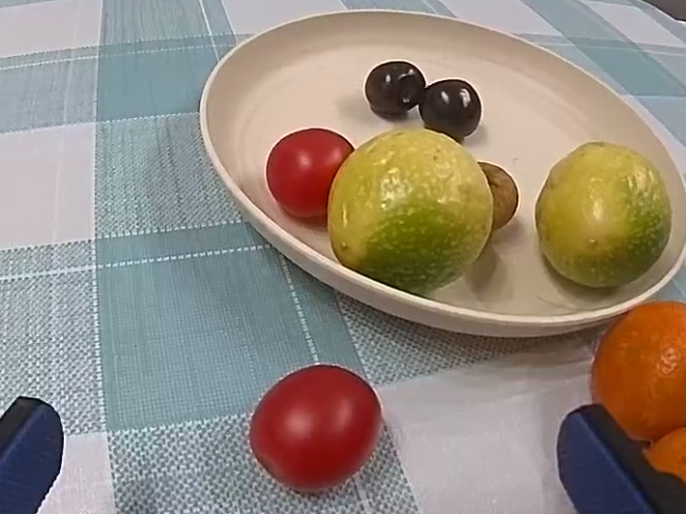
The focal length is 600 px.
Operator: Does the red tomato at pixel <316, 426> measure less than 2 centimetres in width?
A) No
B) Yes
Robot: A
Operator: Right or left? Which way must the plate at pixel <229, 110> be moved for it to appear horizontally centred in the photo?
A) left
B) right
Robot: B
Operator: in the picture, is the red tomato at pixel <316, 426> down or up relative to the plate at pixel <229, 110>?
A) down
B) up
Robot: A
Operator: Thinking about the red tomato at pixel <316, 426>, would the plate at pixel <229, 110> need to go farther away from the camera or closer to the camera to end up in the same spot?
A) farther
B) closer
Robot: B
